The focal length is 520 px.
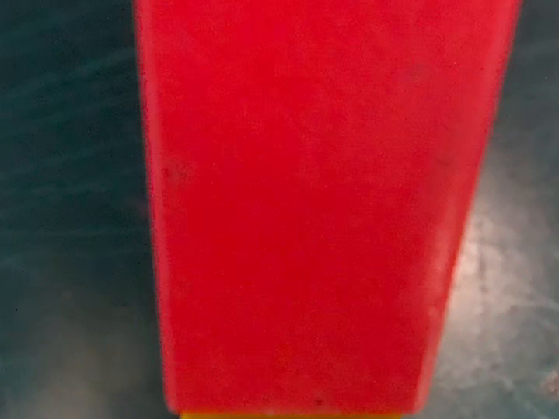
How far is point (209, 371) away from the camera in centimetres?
5.4

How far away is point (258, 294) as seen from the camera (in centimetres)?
5.1

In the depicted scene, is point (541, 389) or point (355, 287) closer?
point (355, 287)

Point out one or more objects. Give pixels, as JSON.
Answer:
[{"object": "red block", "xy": [323, 115]}]

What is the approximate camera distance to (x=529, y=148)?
0.07 meters

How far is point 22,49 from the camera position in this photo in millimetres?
56

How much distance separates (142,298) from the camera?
67mm

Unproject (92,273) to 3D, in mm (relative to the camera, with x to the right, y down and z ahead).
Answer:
(-24, 8, 65)

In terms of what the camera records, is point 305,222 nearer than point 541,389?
Yes

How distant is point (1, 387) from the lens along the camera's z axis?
7.0 cm

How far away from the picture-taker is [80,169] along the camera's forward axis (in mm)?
61

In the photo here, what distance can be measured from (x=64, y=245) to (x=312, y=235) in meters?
0.03

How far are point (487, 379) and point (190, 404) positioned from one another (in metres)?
0.04

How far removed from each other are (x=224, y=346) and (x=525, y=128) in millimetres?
42

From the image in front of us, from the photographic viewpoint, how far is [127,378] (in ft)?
0.23

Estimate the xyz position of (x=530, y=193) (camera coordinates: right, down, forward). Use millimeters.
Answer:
(31, -1, 67)
